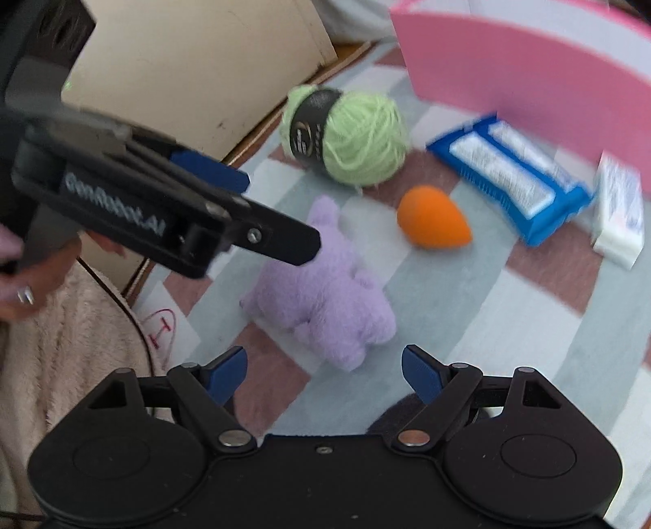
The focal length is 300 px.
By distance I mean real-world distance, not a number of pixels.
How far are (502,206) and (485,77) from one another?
0.118 meters

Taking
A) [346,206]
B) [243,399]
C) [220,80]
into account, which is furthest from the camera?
[220,80]

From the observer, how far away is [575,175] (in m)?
0.178

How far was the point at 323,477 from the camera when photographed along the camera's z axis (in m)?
0.046

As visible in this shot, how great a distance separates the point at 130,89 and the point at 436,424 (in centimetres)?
36.4

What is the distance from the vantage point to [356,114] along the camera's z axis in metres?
0.187

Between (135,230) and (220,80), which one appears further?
(220,80)

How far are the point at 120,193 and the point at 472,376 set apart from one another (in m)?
0.119

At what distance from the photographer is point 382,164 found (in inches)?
8.01

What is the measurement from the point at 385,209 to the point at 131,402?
0.706 feet

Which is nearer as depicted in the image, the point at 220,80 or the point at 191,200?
the point at 191,200

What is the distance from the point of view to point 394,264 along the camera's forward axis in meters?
0.211

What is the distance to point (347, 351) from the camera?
0.173 metres

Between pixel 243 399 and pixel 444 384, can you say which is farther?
pixel 243 399

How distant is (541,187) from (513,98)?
3.51 inches

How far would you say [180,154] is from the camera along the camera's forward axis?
0.153 metres

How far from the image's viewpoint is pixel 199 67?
26.2 cm

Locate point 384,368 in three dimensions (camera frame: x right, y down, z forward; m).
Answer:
(0.038, 0.055, 0.184)

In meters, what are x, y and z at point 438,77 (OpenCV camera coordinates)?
(0.105, -0.188, 0.219)

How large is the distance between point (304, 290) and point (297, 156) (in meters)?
0.110

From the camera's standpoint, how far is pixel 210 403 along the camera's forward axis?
6.9 centimetres

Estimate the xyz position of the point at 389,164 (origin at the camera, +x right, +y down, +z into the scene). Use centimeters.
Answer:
(4.8, -8.7, 20.9)

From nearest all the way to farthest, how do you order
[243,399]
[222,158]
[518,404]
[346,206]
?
[518,404] < [243,399] < [346,206] < [222,158]
